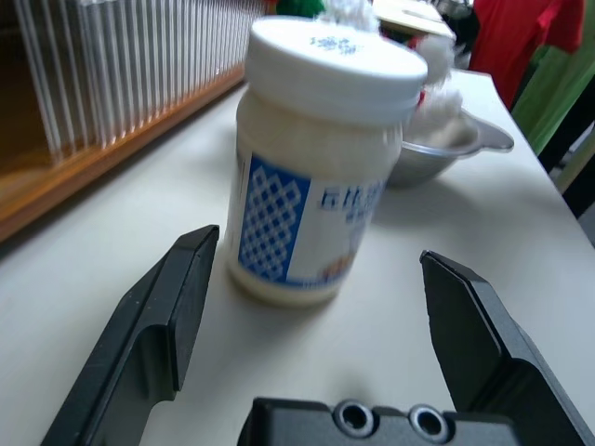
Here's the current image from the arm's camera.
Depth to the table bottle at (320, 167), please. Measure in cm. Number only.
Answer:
11.7
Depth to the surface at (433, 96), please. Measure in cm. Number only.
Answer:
22.7
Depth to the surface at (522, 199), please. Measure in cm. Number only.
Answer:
28.2
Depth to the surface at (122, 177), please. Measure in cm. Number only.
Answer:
20.6
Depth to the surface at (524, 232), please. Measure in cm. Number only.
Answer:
24.6
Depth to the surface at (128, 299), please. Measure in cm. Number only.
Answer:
7.3
